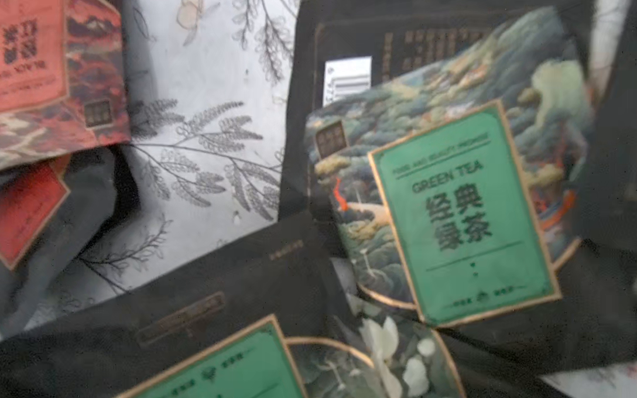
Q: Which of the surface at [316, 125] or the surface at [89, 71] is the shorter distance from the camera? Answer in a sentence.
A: The surface at [316, 125] is the nearer one.
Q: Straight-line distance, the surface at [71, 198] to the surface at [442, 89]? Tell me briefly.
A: approx 0.140 m
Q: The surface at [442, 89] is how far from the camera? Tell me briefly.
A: Around 0.108 m.
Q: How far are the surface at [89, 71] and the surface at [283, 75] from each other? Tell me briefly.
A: Just about 0.072 m.
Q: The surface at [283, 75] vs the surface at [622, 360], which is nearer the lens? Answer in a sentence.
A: The nearer one is the surface at [622, 360].
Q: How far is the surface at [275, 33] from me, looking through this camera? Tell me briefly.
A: Around 0.144 m.
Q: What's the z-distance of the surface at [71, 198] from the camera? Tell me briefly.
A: Looks like 0.166 m.
